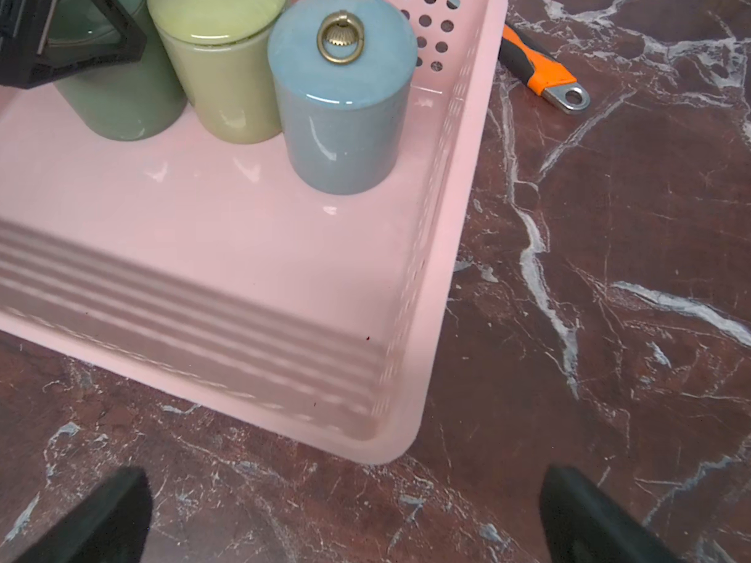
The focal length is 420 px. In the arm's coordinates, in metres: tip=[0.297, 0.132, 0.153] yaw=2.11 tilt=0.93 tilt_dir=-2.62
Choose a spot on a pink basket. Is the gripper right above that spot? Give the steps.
Pink basket: pixel (163, 257)
Spot straight below the gripper: (338, 479)
Gap right in the picture ≈ -0.115 m
Gap up in the picture ≈ 0.118 m
Picture right, in the arm's axes = (cos(yaw), sin(yaw)) = (cos(2.11), sin(2.11)) = (-0.513, 0.858)
Picture up, in the arm's axes = (-sin(yaw), cos(yaw)) = (-0.858, -0.513)
Move = gap right * picture right + gap up * picture up = -0.115 * (-0.513, 0.858) + 0.118 * (-0.858, -0.513) = (-0.042, -0.159) m
Target = tip + move = (0.297, 0.132) + (-0.042, -0.159) = (0.255, -0.027) m
Length of the move = sqrt((-0.042)^2 + (-0.159)^2) = 0.164 m
Lined up (within 0.02 m)? 0.164 >= 0.02, so no
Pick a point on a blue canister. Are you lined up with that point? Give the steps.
Blue canister: pixel (343, 51)
Spot straight below the gripper: (338, 479)
Gap right in the picture ≈ -0.002 m
Gap up in the picture ≈ 0.178 m
Picture right, in the arm's axes = (cos(yaw), sin(yaw)) = (cos(2.11), sin(2.11)) = (-0.513, 0.858)
Picture up, in the arm's axes = (-sin(yaw), cos(yaw)) = (-0.858, -0.513)
Move = gap right * picture right + gap up * picture up = -0.002 * (-0.513, 0.858) + 0.178 * (-0.858, -0.513) = (-0.152, -0.093) m
Target = tip + move = (0.297, 0.132) + (-0.152, -0.093) = (0.145, 0.039) m
Length of the move = sqrt((-0.152)^2 + (-0.093)^2) = 0.178 m
Lined up (within 0.02 m)? 0.178 >= 0.02, so no
